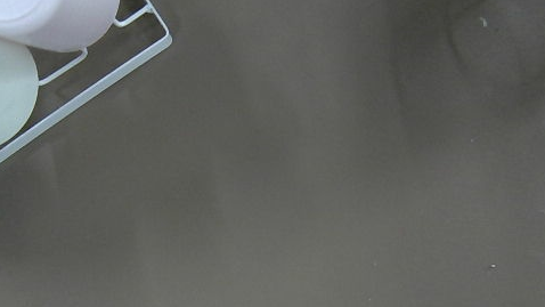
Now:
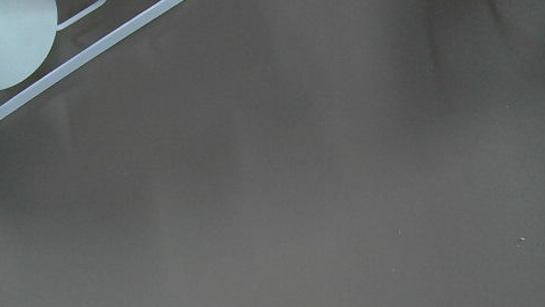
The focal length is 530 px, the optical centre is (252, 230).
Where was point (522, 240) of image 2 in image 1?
[492, 267]
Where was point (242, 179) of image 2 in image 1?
[221, 219]
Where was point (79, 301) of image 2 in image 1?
out of view
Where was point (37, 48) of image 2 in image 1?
[19, 110]
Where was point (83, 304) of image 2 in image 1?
out of view
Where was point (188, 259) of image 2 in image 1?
[173, 297]
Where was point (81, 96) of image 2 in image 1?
[66, 145]
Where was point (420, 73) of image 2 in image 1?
[387, 112]
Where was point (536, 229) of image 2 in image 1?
[504, 257]
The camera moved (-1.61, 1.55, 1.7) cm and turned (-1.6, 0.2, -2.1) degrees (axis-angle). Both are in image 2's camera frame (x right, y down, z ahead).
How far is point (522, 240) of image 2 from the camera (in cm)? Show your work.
Same point in image 1: (492, 267)
Lens distortion: small
With the camera's turn undone = (492, 267) rotated by (1.6, -0.2, 2.1) degrees = (488, 261)
Disparity in x = 488 - 522 = -34 px
Pixels from centre = 488 - 252 = 236 px
Depth = (focal length * move right - pixels from centre * move ahead) / disparity = (530 * (-1.61) - 236 * 1.7) / (-34) = (-853.3 - 401.2) / (-34) = -1254.5 / (-34) = 36.9 cm
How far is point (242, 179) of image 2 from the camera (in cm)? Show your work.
Same point in image 1: (221, 219)
Lens distortion: small
With the camera's turn undone = (221, 219) rotated by (1.6, -0.2, 2.1) degrees = (220, 203)
Disparity in y = 203 - 179 = 24 px
Pixels from centre = 203 - 230 = -27 px
Depth = (focal length * move down - pixels from centre * move ahead) / disparity = (530 * 1.55 - (-27) * 1.7) / 24 = (821.5 - (-45.9)) / 24 = 867.4 / 24 = 36.1 cm
